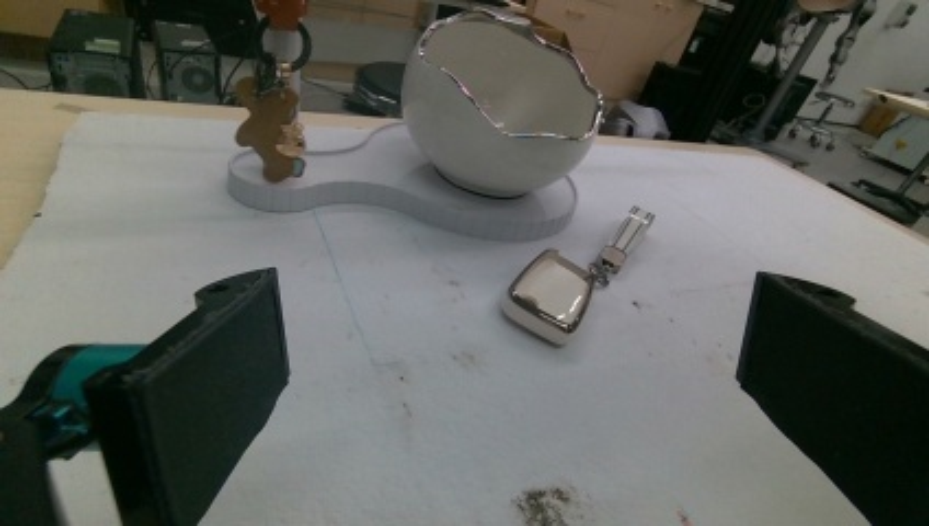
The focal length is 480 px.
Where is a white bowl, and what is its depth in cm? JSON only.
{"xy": [500, 99], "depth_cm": 37.2}
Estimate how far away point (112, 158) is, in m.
0.285
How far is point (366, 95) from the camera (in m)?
1.180
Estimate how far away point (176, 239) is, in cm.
23.9
